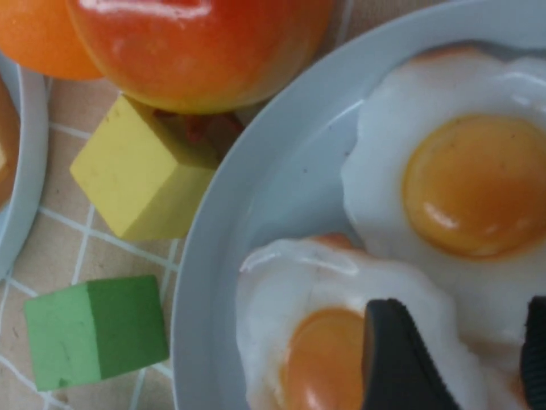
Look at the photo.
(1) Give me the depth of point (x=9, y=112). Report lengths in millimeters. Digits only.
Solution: 256
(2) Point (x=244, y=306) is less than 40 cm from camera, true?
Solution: yes
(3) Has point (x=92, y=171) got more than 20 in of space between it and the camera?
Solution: no
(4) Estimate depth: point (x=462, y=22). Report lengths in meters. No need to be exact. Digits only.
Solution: 0.15
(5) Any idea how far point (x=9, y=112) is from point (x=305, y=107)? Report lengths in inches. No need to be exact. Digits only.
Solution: 7
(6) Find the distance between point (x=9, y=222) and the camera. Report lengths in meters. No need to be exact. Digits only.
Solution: 0.24
